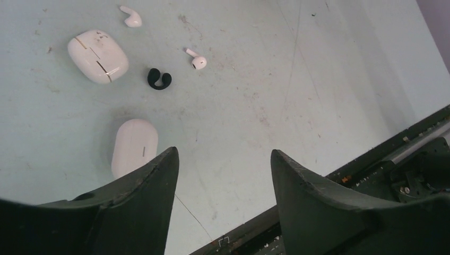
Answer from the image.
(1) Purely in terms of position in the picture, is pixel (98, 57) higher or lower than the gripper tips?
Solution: In the picture, pixel (98, 57) appears higher than the gripper tips.
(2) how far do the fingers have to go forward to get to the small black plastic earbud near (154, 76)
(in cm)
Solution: Approximately 12.5 centimetres.
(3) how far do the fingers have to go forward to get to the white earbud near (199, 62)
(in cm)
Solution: Approximately 15.8 centimetres.
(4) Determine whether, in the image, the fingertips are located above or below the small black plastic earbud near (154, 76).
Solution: The fingertips appear below the small black plastic earbud near (154, 76) in the image.
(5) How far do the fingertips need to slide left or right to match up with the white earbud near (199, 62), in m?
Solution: 0.030 metres to the left, more or less.
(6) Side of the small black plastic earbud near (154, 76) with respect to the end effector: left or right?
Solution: left
